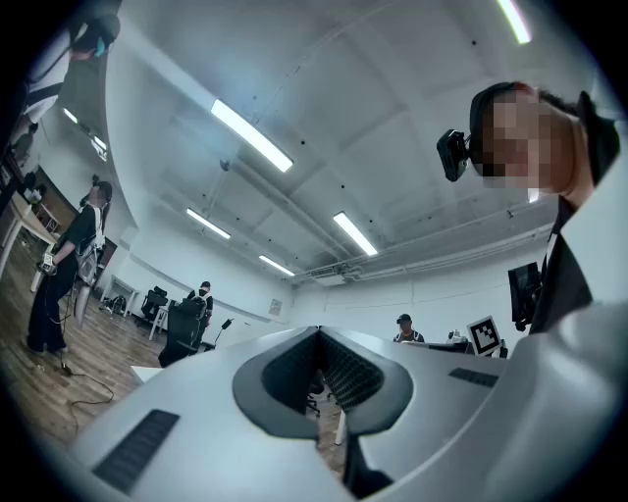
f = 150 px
Depth comparison between the point at (192,269) and the point at (252,177): which is farther? the point at (192,269)
From the point at (376,268), how far is the point at (252,177)? Say it as you would aloud. three hundred forty-nine centimetres
For my depth test, please say which of the point at (286,305) and the point at (376,268) is the farther object. the point at (286,305)
Is the point at (405,304) nearer the camera than the point at (374,126) is? Answer yes or no. no
Please tell me the depth of the point at (452,244) as seen from the camera. Say it as you would aloud. two hundred fifty-one centimetres
